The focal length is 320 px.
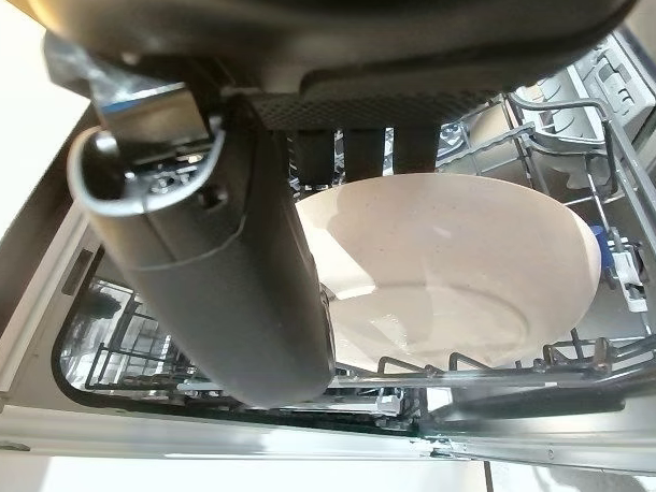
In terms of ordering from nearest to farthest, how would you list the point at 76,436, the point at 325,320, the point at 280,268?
the point at 280,268, the point at 325,320, the point at 76,436

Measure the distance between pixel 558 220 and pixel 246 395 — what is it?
0.121 metres

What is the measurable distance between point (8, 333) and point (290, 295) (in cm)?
21.8

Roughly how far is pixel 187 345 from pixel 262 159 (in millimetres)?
47

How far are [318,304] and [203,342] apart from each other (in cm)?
3.0

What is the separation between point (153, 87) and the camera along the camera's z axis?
0.153 feet

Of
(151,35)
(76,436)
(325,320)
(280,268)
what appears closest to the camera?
(151,35)

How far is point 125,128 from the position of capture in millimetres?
49

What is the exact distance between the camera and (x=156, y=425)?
256 millimetres

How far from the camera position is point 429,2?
4.0 centimetres

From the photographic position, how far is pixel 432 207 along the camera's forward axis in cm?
11.0

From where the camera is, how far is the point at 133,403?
253mm

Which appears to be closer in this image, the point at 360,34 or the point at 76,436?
the point at 360,34

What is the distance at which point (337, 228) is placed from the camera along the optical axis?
12.0 cm

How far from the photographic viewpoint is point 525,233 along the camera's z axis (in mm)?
118

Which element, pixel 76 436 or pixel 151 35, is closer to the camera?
pixel 151 35

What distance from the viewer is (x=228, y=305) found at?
0.211 feet

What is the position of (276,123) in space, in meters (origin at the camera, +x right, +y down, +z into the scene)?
(-0.009, -0.023, 0.061)

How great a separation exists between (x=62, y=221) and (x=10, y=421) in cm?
12.5

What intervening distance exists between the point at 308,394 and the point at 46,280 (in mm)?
209

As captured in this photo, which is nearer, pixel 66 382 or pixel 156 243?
pixel 156 243

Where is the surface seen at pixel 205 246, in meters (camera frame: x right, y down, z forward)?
(-0.020, 0.000, 0.054)

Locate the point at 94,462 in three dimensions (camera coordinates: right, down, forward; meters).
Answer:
(-0.154, 0.142, 0.209)
